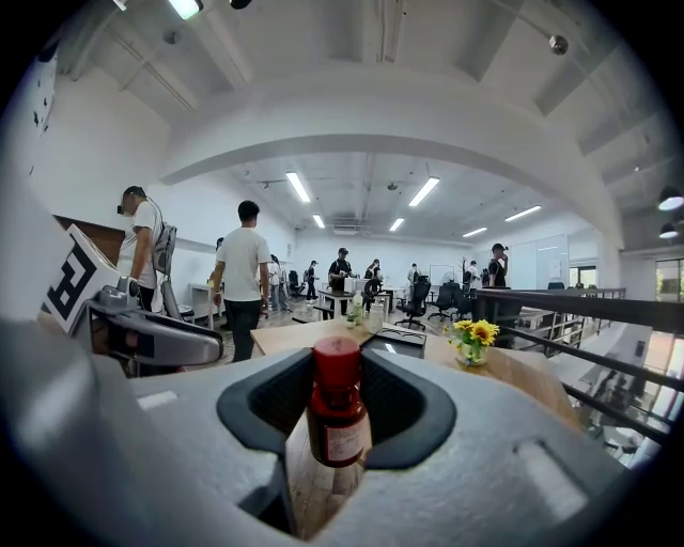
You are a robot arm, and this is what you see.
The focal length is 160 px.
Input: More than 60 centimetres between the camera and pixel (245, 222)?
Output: yep
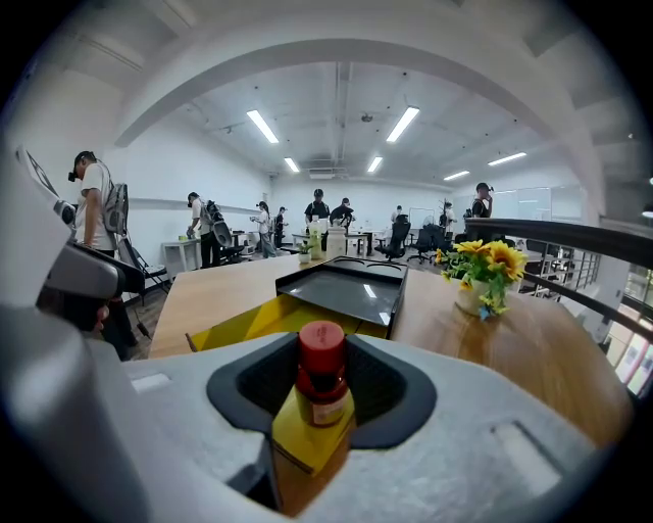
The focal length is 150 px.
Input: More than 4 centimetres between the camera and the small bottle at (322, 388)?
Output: yep
